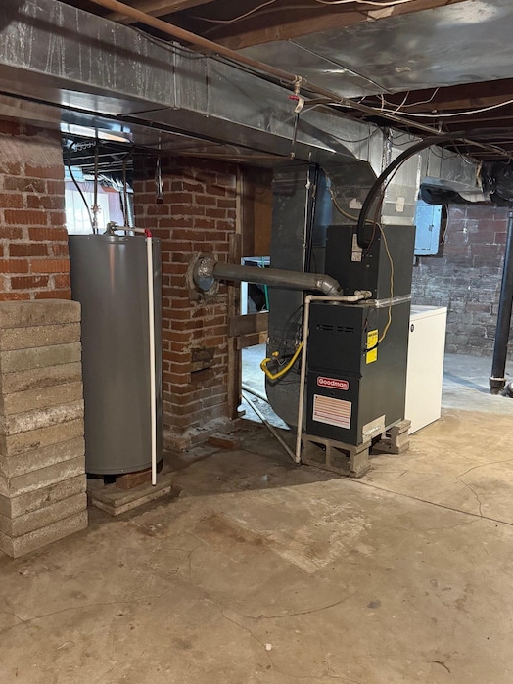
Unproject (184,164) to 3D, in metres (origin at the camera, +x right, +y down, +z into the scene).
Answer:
(-0.46, -1.13, 3.66)

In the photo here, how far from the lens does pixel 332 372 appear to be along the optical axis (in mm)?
3437

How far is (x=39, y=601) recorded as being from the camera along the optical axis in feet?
6.99

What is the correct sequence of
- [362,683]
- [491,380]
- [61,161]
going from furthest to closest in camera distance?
[491,380] > [61,161] > [362,683]

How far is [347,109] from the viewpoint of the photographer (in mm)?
2963

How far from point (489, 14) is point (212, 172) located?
7.47 feet

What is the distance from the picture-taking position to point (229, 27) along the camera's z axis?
83.1 inches

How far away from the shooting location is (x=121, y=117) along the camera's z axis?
7.60ft

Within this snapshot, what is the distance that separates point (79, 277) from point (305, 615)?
5.95ft

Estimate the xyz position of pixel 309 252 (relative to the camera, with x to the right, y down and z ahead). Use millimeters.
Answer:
(348, -583, 3782)

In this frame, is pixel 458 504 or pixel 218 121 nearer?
pixel 218 121

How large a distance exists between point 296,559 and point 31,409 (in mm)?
1322

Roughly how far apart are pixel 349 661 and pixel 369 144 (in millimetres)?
2586

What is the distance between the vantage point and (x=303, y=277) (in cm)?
345

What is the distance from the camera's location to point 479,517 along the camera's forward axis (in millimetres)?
2930

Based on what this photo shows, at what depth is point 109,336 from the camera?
280cm

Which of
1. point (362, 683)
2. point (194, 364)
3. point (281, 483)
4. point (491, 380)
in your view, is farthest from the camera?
point (491, 380)

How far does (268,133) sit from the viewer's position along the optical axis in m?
2.54

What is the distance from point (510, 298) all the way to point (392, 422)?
2.39m

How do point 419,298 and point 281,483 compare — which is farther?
point 419,298

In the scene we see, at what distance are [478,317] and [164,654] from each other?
20.2ft

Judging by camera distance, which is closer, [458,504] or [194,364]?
[458,504]

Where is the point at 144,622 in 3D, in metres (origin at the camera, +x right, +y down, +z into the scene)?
(-0.41, 1.02, 2.03)
